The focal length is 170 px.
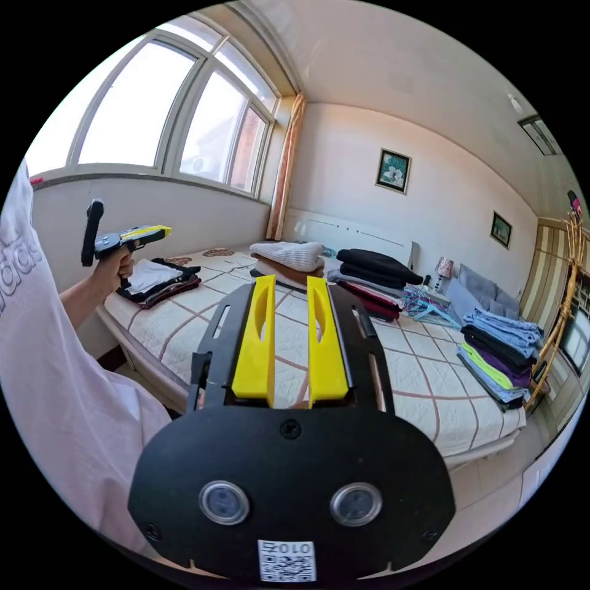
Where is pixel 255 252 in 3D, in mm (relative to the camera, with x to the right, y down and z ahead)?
(-183, -229, 785)

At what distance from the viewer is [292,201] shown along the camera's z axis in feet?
7.250

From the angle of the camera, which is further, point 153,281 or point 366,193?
point 366,193

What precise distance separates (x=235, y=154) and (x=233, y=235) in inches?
33.60

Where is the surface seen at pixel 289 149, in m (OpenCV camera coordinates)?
(-0.060, -1.860, 1.622)

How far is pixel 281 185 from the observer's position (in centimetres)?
183.5

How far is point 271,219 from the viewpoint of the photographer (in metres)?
2.011

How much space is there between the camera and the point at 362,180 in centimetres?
186.0

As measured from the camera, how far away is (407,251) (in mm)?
1947

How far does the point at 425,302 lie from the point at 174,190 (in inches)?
68.51

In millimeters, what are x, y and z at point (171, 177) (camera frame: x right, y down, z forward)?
(-727, -728, 696)

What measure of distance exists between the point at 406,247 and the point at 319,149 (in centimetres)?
179.5

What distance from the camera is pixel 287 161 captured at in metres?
1.702

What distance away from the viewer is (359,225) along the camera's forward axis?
6.807ft

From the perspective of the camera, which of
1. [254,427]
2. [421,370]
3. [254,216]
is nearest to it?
[254,427]

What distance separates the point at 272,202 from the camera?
76.39 inches

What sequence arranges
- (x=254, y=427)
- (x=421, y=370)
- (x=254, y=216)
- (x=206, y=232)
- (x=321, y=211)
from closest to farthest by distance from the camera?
(x=254, y=427), (x=421, y=370), (x=206, y=232), (x=254, y=216), (x=321, y=211)

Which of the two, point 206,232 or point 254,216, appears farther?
point 254,216

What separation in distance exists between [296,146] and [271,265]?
6.586ft

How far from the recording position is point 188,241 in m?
1.045

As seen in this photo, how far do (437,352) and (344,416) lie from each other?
2.483ft

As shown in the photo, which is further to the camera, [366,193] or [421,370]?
[366,193]

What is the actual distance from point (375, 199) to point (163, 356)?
2.575 m
